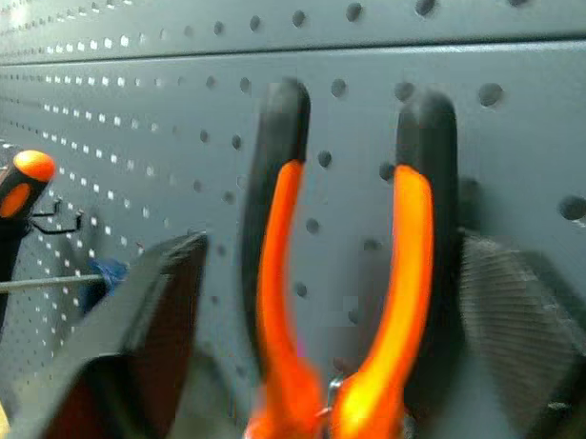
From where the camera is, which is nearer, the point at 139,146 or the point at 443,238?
the point at 443,238

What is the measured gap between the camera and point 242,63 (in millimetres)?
158

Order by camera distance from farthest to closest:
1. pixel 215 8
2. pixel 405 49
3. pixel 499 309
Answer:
pixel 215 8 → pixel 405 49 → pixel 499 309

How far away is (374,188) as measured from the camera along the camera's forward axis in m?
0.122

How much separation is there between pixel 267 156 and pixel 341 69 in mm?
60

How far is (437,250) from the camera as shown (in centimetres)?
8.6

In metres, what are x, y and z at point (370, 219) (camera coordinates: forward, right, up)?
(0.124, 0.025, 0.000)

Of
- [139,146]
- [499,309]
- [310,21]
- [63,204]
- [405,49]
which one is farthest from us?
[63,204]

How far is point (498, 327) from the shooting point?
0.255 feet

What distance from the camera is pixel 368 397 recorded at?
0.280ft

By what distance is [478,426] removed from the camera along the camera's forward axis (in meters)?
0.102

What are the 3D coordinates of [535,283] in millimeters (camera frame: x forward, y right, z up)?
(69, 45, -12)

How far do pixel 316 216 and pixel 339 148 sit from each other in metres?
0.026

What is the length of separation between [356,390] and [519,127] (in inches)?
3.09

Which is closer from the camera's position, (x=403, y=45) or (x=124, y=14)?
(x=403, y=45)

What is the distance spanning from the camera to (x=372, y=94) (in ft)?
0.398

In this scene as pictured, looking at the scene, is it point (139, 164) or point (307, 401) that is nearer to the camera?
point (307, 401)

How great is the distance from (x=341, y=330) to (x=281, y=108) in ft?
0.269

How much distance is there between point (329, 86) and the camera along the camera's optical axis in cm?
13.2

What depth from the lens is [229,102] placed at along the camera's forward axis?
0.536 feet

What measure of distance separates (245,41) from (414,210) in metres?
0.114

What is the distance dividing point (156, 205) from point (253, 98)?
0.284ft

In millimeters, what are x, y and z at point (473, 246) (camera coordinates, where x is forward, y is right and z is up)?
(88, 42, -6)
